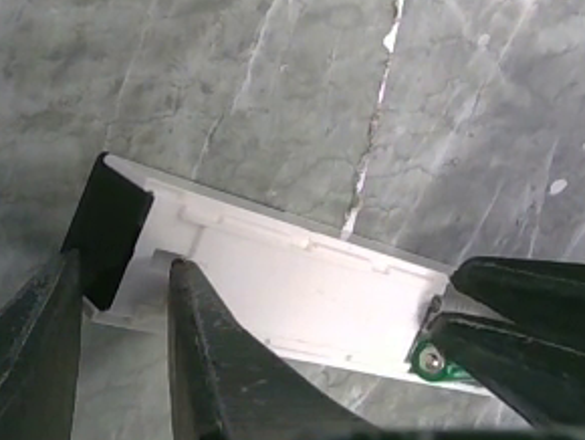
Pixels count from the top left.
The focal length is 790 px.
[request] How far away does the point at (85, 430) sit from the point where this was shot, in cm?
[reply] Looks like 17.9 centimetres.
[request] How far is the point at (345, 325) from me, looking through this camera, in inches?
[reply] About 7.3 inches.
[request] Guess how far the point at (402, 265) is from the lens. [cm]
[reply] The camera is 19.2 centimetres from the point at (402, 265).
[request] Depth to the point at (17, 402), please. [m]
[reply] The point at (17, 402) sits about 0.086 metres away.
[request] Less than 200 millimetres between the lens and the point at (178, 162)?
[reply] yes
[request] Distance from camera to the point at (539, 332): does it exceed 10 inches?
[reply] no
